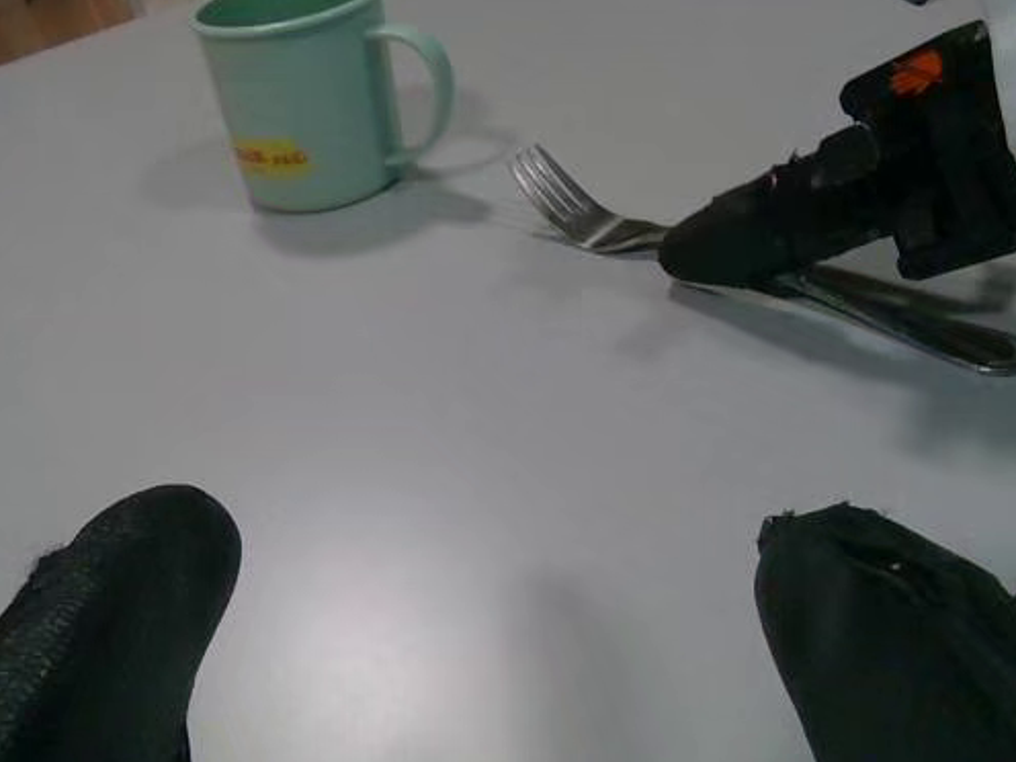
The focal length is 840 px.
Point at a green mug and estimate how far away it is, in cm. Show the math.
Pixel: (310, 85)
Opposite edges: (223, 117), (441, 46)
Span in the image = √((441 - 223)² + (117 - 46)²) = 229 px
Actual span ≈ 9.3 cm
Depth = focal length · actual span / span in the image = 840 · 9.3 / 229 = 34.1 cm
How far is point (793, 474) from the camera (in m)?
0.215
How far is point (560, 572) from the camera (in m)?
0.208
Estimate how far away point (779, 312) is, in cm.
26.1
